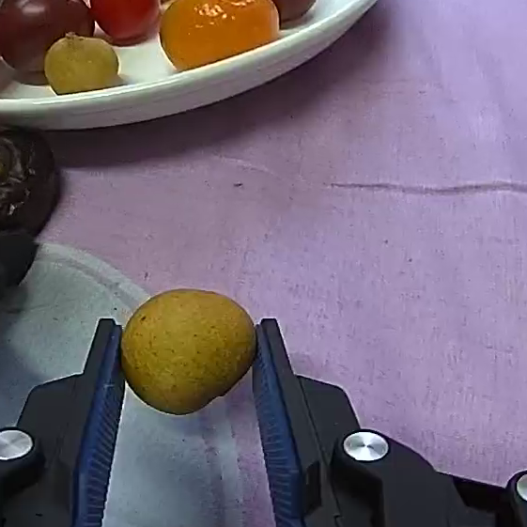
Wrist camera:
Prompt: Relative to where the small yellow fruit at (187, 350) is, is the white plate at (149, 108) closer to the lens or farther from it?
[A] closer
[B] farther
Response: [B] farther

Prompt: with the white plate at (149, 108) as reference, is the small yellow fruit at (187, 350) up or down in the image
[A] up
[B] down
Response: [B] down

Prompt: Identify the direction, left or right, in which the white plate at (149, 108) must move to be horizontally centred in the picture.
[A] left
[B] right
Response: [B] right

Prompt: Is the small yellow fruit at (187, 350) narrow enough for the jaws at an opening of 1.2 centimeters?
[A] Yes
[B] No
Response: [B] No

